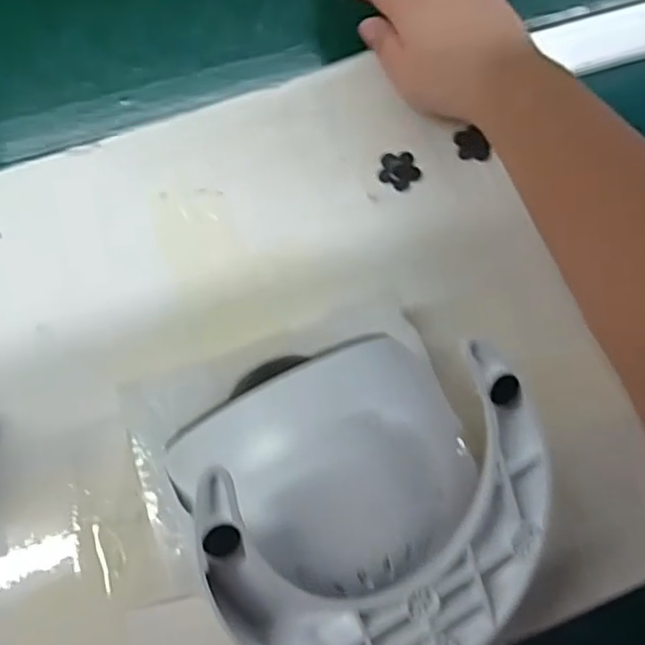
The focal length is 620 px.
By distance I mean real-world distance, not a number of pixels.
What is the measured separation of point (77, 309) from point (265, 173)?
138 millimetres

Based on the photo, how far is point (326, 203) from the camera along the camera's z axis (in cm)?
38.2

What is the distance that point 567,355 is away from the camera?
1.072ft

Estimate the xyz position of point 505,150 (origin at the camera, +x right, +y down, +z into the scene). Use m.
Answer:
(0.100, -0.094, 0.364)

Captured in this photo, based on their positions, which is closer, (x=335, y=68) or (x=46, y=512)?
(x=46, y=512)

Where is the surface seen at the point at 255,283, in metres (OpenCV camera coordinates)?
(-0.039, -0.021, 0.351)

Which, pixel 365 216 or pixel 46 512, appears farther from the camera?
pixel 365 216

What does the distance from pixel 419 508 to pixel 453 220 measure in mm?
203

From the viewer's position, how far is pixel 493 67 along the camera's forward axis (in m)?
0.362

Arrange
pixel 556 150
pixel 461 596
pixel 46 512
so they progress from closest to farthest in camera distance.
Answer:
pixel 461 596, pixel 46 512, pixel 556 150

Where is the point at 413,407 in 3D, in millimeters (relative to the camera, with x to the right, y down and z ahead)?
(32, 31, 223)

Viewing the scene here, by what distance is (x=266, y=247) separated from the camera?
36.3 centimetres

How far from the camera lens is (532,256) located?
0.352 m

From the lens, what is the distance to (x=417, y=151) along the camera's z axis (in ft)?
1.329

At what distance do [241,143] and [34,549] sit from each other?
0.258 meters

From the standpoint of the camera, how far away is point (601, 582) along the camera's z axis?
0.972ft

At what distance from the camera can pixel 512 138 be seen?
1.182ft

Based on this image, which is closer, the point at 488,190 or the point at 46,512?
the point at 46,512

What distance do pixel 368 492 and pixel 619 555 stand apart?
0.518ft

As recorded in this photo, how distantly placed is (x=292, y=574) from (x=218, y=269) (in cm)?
19.7

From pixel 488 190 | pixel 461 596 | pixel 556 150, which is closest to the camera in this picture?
pixel 461 596

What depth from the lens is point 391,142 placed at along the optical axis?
0.405 m

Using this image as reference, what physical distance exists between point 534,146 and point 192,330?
20.8 cm
